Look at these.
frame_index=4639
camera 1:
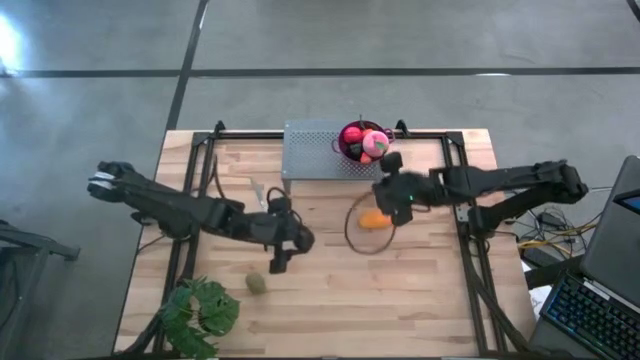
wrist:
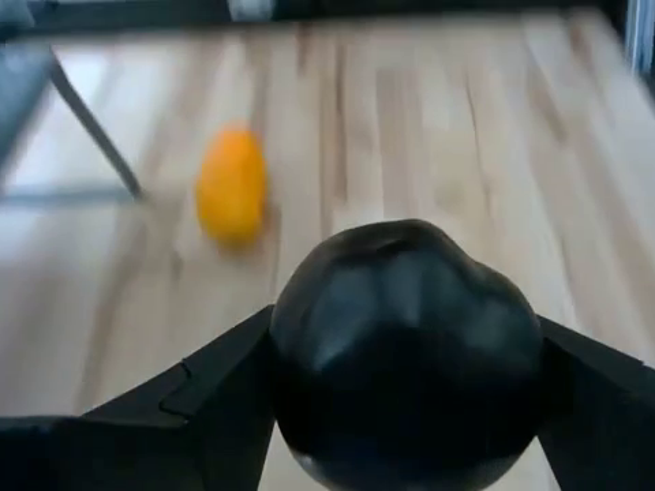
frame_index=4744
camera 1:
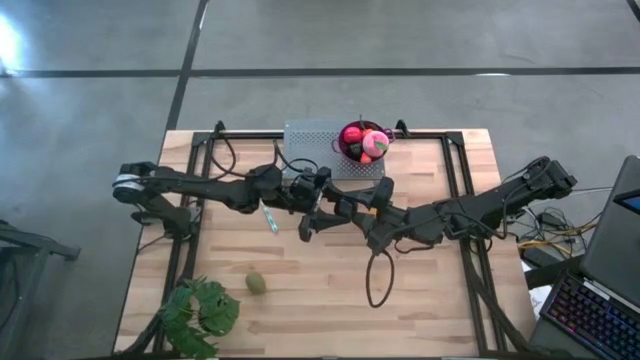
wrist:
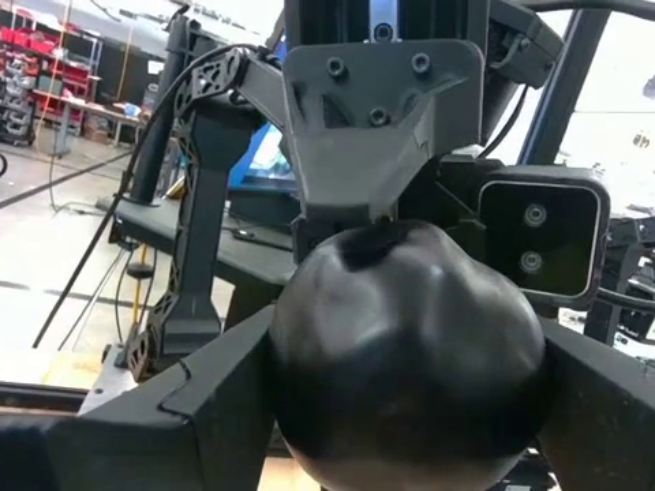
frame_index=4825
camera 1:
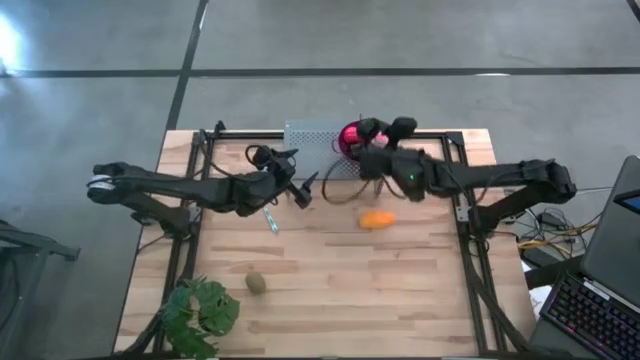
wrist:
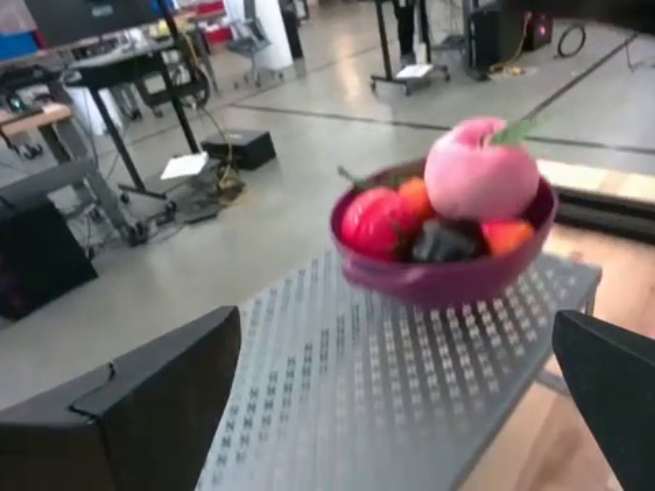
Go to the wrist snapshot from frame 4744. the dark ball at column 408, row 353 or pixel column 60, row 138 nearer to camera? the dark ball at column 408, row 353
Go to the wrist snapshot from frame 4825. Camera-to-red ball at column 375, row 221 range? approx. 0.286 m
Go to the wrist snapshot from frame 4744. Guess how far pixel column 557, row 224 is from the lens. approx. 0.159 m
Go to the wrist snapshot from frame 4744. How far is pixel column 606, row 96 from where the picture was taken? approx. 2.988 m
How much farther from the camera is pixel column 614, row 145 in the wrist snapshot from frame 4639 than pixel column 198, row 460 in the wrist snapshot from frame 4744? 0.327 m
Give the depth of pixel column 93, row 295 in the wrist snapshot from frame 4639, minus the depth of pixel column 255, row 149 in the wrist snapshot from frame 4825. -2.980 m
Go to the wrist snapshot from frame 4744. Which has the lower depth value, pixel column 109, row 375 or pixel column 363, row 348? pixel column 363, row 348
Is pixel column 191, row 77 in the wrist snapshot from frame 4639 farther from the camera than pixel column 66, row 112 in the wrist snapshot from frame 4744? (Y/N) N
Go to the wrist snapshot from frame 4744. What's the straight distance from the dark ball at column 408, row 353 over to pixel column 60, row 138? approx. 5.584 m
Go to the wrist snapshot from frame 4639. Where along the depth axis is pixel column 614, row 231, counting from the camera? approx. 0.339 m
